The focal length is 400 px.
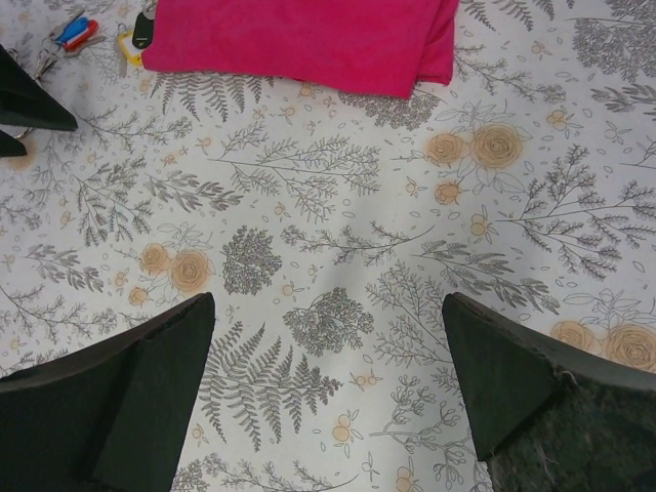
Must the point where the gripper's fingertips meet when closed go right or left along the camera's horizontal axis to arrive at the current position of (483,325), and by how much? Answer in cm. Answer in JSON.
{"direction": "right", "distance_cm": 4.3}

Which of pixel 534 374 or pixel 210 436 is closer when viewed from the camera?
pixel 534 374

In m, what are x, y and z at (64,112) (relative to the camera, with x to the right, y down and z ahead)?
(-0.255, -0.132, 0.378)

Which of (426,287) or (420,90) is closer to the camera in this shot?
(426,287)

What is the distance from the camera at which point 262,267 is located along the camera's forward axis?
354mm

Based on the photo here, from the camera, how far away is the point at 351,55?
0.354 metres

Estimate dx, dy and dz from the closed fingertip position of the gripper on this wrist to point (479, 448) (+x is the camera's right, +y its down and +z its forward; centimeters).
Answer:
(4.4, 3.9, -3.3)

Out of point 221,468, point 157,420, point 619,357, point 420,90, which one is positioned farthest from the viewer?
point 420,90

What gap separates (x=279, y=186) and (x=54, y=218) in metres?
0.250

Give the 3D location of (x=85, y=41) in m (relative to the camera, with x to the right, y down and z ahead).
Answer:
(-0.283, -0.240, 0.456)

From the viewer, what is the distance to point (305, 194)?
0.358 meters

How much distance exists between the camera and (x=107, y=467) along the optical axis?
7.9 cm

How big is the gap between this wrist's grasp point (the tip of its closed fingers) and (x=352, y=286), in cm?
18.5

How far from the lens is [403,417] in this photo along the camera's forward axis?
0.305 meters

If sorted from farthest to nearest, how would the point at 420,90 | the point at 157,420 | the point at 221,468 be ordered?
the point at 420,90 → the point at 221,468 → the point at 157,420

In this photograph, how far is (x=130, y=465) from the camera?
0.289 ft

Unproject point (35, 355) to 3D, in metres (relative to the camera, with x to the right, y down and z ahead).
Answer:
(-0.292, 0.103, 0.390)

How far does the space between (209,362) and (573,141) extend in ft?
1.154

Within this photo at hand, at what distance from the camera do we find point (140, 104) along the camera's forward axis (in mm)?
420

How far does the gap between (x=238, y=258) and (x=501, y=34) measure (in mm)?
304

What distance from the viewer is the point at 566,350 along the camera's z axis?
92mm

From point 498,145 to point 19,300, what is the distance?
0.484 meters

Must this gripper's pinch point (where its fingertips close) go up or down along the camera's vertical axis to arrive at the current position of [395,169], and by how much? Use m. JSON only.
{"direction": "up", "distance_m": 0.088}

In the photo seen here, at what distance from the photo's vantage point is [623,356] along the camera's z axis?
0.280 m

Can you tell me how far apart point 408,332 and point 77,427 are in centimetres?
27.0

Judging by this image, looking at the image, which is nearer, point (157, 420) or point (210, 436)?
point (157, 420)

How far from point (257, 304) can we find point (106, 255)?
17.0cm
